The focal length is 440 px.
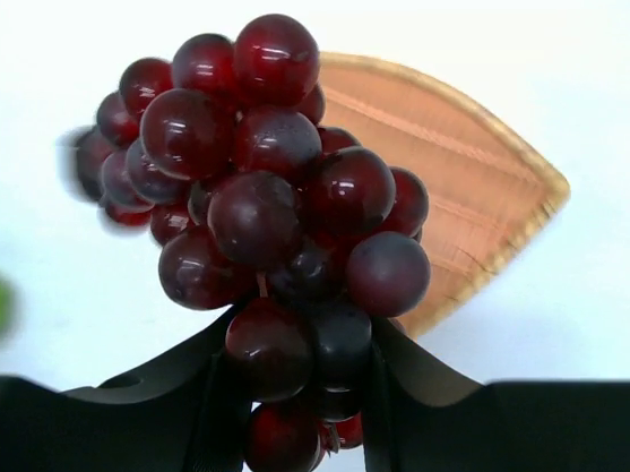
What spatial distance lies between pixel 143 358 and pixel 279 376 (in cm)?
27.7

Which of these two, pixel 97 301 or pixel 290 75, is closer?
pixel 290 75

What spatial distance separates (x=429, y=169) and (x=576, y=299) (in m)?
0.14

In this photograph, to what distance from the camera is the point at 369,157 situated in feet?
0.35

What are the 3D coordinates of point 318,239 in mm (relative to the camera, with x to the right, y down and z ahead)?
(1, 1, 108)

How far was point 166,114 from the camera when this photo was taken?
0.335ft

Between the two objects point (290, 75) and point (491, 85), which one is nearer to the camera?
point (290, 75)

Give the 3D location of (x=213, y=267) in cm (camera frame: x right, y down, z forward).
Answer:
(-2.4, 0.8, 10.7)

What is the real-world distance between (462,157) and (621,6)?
132mm

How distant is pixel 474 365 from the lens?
30.5cm

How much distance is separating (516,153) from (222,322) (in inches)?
8.12

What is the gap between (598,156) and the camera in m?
0.28

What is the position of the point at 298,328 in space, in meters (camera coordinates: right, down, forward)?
(-0.004, 0.021, 0.102)

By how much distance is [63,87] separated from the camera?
0.32 meters

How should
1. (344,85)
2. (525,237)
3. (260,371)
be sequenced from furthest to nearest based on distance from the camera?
(344,85)
(525,237)
(260,371)

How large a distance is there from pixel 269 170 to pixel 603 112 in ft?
0.86

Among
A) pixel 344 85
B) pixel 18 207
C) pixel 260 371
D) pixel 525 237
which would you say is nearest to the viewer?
pixel 260 371

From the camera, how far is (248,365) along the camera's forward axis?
97 mm

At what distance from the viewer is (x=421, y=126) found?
10.66 inches

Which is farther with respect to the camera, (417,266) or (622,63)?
(622,63)

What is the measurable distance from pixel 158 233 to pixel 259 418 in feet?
0.19

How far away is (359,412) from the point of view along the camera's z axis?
11.6cm

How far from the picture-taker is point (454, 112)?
260mm
